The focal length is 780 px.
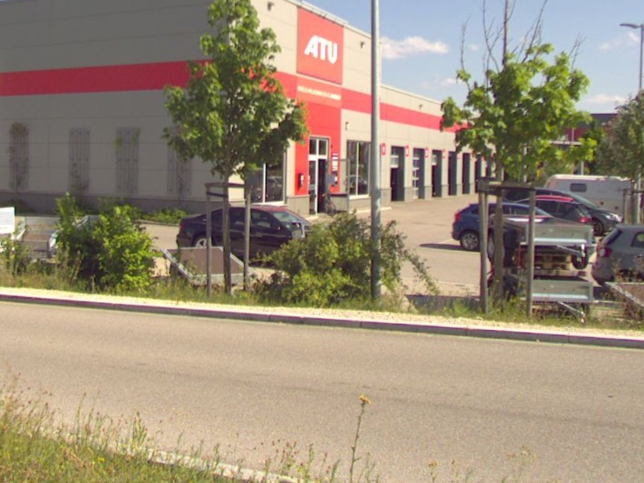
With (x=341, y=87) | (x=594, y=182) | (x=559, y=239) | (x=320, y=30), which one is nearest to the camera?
(x=559, y=239)

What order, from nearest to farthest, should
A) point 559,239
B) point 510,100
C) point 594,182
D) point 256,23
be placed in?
point 510,100
point 256,23
point 559,239
point 594,182

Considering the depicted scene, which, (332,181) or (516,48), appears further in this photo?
(332,181)

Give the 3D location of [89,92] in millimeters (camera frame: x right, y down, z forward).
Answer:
(-9292, -5756, 30113)

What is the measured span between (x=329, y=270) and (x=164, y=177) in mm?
18690

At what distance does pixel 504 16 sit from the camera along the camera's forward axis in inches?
437

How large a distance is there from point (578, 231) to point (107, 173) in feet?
66.2

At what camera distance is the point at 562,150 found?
11.1 meters

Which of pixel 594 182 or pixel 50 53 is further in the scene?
pixel 594 182

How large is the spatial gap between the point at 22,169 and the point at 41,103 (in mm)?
2940

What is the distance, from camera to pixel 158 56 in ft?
94.4

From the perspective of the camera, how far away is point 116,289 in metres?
12.3

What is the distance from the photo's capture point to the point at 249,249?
1302cm

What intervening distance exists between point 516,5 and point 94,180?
22411 millimetres

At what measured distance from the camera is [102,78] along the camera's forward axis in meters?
29.8

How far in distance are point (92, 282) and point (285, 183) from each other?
19825 mm

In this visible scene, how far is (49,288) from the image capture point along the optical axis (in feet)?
39.6

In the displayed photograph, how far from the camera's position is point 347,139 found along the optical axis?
3965cm

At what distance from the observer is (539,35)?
11.1 m

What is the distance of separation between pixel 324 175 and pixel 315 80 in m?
10.4

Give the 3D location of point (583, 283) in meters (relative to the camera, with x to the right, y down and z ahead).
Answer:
(4.42, 0.67, 14.51)

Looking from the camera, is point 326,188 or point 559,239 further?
point 326,188

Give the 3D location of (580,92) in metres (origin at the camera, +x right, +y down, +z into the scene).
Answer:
(3.42, -1.97, 11.13)
